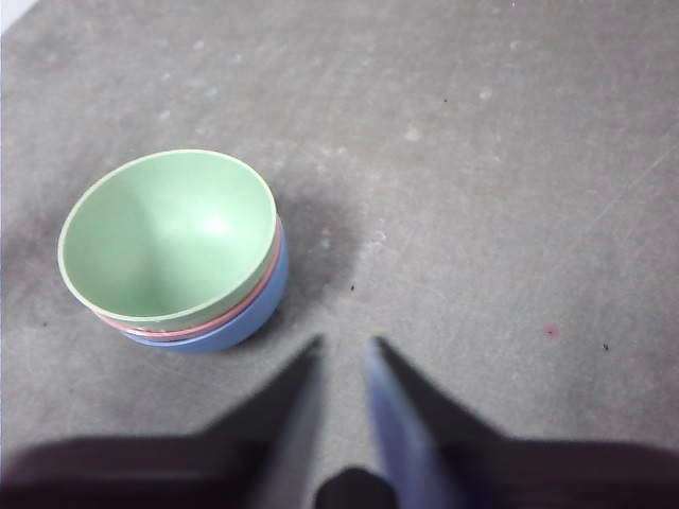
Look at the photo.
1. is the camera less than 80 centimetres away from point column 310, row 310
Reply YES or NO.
YES
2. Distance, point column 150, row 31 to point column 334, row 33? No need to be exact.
30 centimetres
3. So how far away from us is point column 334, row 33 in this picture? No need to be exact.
62 centimetres
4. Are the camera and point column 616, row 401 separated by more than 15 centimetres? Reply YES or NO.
YES
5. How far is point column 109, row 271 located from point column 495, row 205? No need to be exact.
33 centimetres
